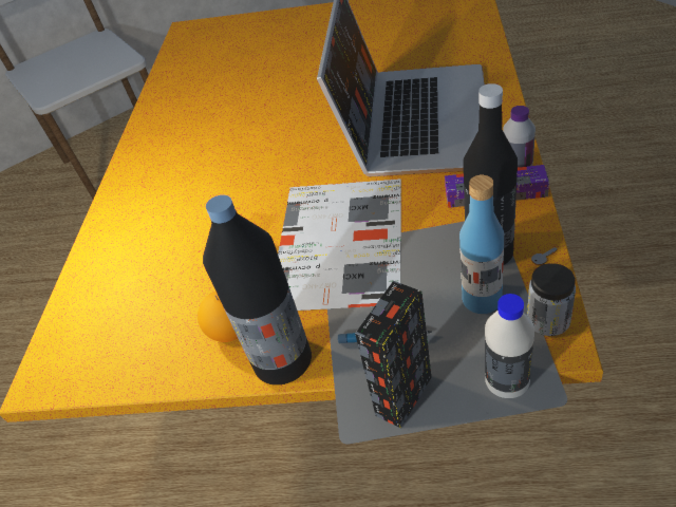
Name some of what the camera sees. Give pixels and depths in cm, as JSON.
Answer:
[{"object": "laptop", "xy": [397, 106], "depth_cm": 132.4}, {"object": "bottle", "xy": [508, 349], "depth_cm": 76.1}, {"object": "box", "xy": [395, 353], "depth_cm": 74.0}]

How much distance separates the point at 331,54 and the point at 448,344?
0.555 m

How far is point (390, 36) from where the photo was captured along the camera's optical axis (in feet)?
5.094

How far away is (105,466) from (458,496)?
3.206ft

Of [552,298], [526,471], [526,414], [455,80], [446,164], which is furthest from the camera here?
[526,414]

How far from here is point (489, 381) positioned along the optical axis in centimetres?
84.1

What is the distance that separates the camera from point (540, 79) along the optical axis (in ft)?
9.029

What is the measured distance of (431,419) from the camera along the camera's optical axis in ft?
2.758

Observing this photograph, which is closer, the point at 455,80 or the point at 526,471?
the point at 455,80

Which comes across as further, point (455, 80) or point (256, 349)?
point (455, 80)

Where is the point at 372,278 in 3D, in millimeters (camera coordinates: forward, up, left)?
(1028, -40, -55)

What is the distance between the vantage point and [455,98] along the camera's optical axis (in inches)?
51.60

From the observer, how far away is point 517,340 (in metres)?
0.756

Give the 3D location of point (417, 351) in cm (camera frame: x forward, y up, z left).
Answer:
(80.2, -12.3, -10.0)

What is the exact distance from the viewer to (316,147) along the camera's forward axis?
4.243 ft

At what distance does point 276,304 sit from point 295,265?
269mm

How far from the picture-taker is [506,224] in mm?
937

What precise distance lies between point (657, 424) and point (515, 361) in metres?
1.084
